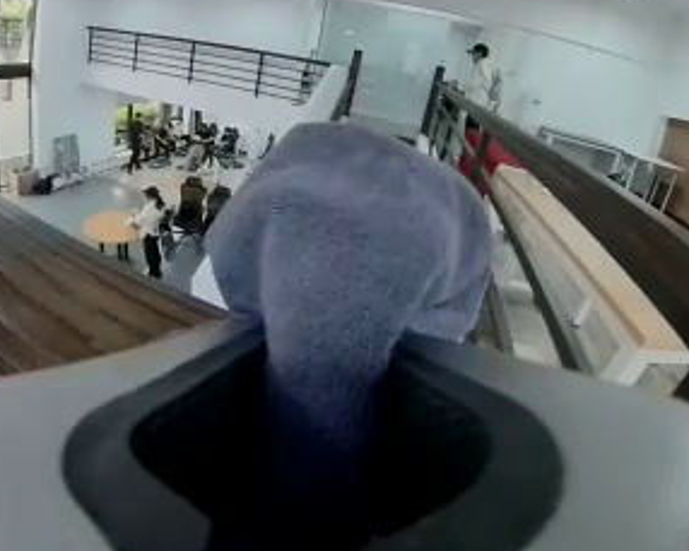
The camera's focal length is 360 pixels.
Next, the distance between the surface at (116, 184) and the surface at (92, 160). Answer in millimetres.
About 1013 mm
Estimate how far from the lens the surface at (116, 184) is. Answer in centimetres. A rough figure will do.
About 776 cm
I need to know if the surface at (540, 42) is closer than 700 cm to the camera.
Yes
